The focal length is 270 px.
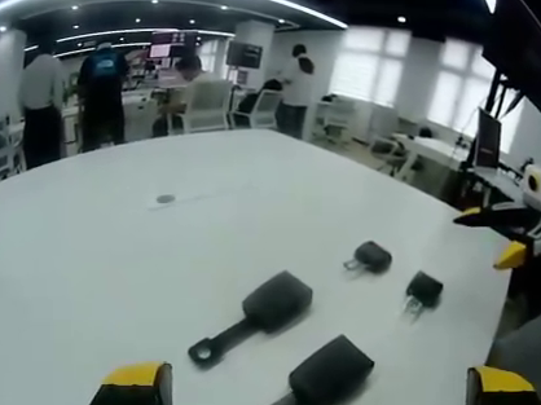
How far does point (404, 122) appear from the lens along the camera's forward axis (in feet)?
13.168

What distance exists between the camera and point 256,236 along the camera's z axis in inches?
17.61

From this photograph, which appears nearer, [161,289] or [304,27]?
[161,289]

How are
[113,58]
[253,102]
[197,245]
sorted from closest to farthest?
[197,245]
[113,58]
[253,102]

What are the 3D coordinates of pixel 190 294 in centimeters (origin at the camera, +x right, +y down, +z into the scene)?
(-10.1, 10.9, 31.4)

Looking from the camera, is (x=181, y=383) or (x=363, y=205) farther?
(x=363, y=205)

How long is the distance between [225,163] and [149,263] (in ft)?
1.486

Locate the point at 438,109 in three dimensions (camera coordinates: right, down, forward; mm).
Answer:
(2604, -1609, 3638)

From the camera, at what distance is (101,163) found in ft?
2.328

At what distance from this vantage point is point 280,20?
5.024 metres

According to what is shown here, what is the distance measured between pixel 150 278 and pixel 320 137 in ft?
14.714

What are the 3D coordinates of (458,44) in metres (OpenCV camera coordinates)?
(2.836, -2.723, 3.110)

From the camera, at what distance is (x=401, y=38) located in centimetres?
381.2

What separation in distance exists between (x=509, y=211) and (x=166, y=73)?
4.398 metres

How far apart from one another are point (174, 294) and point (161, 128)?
2.894 m

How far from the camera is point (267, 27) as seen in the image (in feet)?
17.748

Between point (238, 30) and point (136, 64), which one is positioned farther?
point (238, 30)

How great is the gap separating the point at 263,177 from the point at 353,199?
231 mm

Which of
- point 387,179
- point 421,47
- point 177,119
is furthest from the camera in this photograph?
point 421,47

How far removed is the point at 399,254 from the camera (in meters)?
0.438

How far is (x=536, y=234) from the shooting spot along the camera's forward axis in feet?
0.740

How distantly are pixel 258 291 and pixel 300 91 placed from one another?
3802 mm

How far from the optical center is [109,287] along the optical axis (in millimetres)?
301
